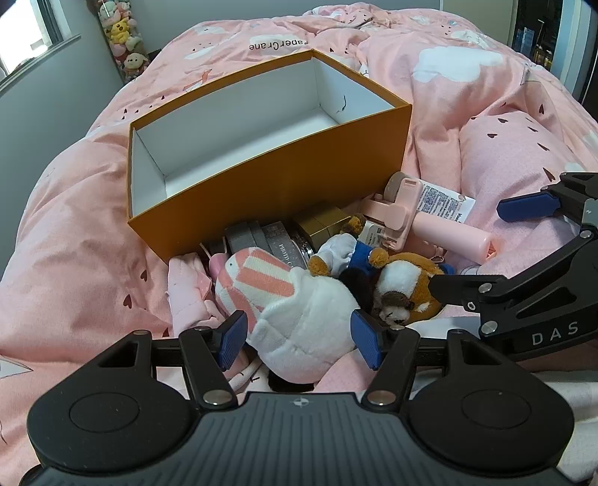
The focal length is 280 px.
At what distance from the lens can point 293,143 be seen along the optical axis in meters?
0.23

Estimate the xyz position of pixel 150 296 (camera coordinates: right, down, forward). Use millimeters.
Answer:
(-175, 53, 291)

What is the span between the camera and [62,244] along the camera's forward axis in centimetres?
20.8

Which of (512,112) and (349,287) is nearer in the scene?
(349,287)

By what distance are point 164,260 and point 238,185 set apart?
4.21 inches

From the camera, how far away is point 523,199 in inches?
6.35

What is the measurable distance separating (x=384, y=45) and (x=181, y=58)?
0.70 metres

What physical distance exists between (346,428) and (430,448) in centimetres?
1.9

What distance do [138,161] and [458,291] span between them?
37.0cm

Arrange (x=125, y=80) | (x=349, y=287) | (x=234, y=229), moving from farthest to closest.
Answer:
1. (x=125, y=80)
2. (x=234, y=229)
3. (x=349, y=287)

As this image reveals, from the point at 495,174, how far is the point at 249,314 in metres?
0.25

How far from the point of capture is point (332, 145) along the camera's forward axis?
24.4 cm

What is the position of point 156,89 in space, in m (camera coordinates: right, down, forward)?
(-0.410, -0.460, 0.621)

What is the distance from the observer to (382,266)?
0.21 metres

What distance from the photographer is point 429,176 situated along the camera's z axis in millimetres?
306

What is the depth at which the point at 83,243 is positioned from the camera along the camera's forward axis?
22.5 centimetres

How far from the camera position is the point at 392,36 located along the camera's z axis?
1.550 ft

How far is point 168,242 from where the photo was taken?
0.794 ft

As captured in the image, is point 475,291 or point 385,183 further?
point 385,183

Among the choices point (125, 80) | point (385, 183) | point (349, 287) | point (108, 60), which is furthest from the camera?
point (125, 80)

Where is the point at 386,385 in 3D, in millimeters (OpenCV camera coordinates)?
(22, 35, 65)

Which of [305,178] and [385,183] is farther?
[385,183]

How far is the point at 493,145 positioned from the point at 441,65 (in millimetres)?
186
